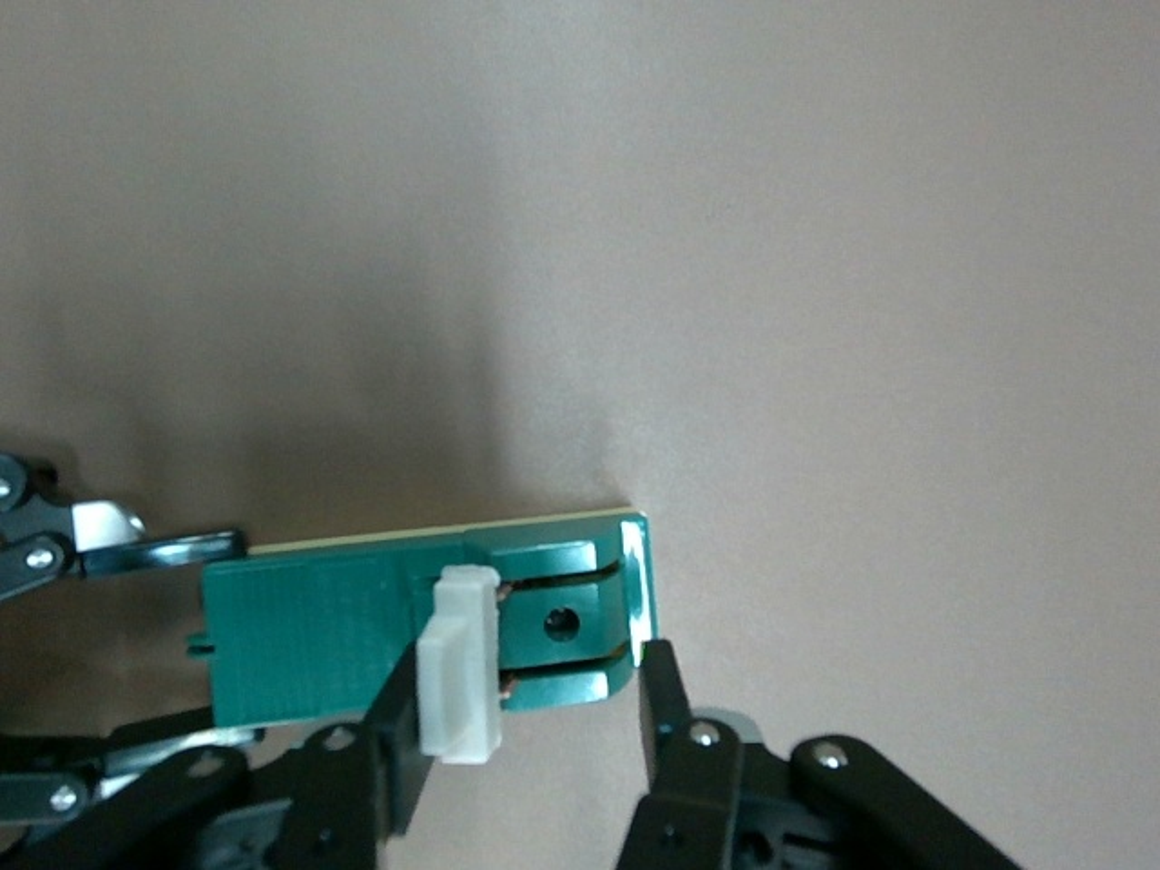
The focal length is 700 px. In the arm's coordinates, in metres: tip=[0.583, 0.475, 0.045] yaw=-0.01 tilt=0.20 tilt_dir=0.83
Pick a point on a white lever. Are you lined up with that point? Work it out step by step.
White lever: pixel (457, 662)
Going straight down, the gripper lands at: (536, 681)
Offset right in the image: about -0.018 m
Offset up in the image: about 0.013 m
Image right, in the arm's axes = (cos(yaw), sin(yaw)) = (cos(-0.01), sin(-0.01)) = (1.000, -0.010)
Image up, in the arm's axes = (-sin(yaw), cos(yaw)) = (0.010, 1.000)
Move = offset right * image right + offset up * image up = -0.018 * (1.000, -0.010) + 0.013 * (0.010, 1.000) = (-0.018, 0.013) m
New position = tip + move = (0.583, 0.475) + (-0.018, 0.013) = (0.565, 0.488) m
Length of the move = sqrt((-0.018)^2 + 0.013^2) = 0.022 m
Lined up (within 0.02 m)? 0.022 >= 0.02, so no
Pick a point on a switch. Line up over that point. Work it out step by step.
Switch: pixel (327, 626)
Going straight down, the gripper lands at: (536, 681)
Offset right in the image: about -0.053 m
Offset up in the image: about 0.012 m
Image right, in the arm's axes = (cos(yaw), sin(yaw)) = (cos(-0.01), sin(-0.01)) = (1.000, -0.010)
Image up, in the arm's axes = (-sin(yaw), cos(yaw)) = (0.010, 1.000)
Move = offset right * image right + offset up * image up = -0.053 * (1.000, -0.010) + 0.012 * (0.010, 1.000) = (-0.053, 0.013) m
New position = tip + move = (0.583, 0.475) + (-0.053, 0.013) = (0.530, 0.488) m
Length of the move = sqrt((-0.053)^2 + 0.013^2) = 0.055 m
Lined up to begin with (within 0.02 m)? 0.055 >= 0.02, so no
